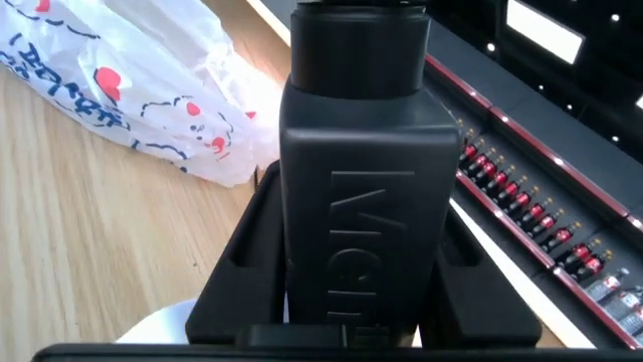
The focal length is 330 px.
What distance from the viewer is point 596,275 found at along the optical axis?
4.823ft

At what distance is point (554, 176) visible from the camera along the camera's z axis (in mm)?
1683

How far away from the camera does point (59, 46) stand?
0.207 meters

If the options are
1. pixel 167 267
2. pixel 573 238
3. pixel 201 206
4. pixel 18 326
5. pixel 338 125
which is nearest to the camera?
pixel 338 125

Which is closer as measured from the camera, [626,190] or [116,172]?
[116,172]

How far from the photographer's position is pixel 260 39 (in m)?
0.733

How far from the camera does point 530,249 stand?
159.2 cm

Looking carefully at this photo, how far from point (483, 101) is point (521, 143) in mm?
343

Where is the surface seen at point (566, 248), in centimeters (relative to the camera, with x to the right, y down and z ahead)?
(118.7, 32.4, 155.4)

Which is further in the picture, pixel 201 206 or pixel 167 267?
pixel 201 206

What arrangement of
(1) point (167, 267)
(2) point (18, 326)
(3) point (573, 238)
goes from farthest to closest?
1. (3) point (573, 238)
2. (1) point (167, 267)
3. (2) point (18, 326)

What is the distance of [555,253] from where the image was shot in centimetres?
156.7

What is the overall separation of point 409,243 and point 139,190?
9.19 inches

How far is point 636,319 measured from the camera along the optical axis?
1.366 metres

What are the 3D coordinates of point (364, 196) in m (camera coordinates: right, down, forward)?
(0.009, 0.003, 0.065)

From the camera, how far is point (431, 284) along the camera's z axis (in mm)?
81

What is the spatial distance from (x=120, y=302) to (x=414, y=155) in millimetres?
178

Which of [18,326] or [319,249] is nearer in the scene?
[319,249]

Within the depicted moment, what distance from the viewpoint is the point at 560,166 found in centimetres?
162.3

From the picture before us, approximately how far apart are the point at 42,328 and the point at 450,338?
16.2 centimetres

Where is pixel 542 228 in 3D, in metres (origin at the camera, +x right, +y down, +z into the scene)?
(1.108, 0.235, 1.611)

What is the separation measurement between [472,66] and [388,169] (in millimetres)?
2504
